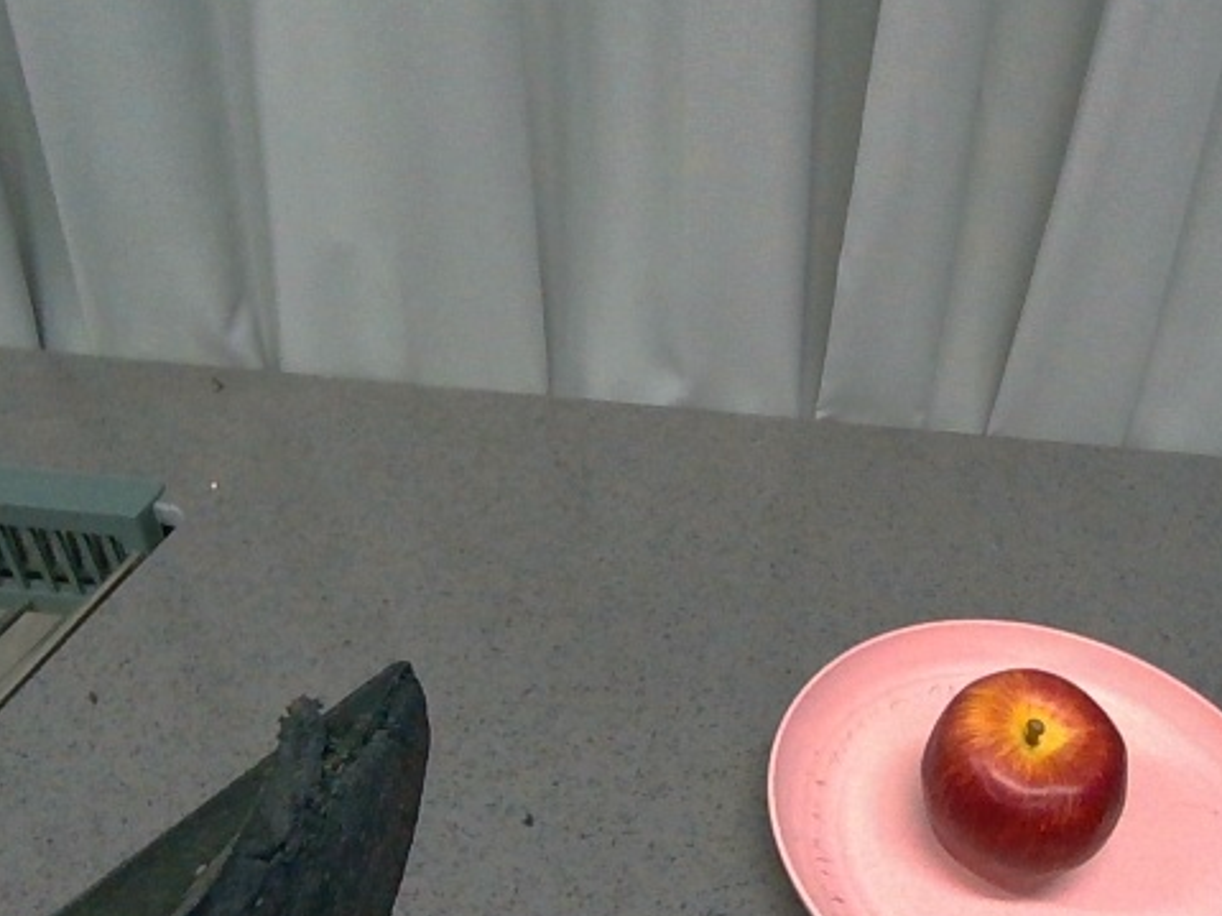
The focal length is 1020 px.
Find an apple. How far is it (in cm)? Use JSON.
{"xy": [1029, 771], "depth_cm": 37.9}
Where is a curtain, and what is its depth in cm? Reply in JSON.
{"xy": [776, 144], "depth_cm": 63.5}
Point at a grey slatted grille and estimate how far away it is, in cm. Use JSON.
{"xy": [36, 539], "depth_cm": 61.0}
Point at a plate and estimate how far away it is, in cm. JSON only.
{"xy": [827, 835], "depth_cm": 42.4}
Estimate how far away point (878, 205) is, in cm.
64.6
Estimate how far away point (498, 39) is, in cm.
62.0
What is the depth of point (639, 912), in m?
0.40
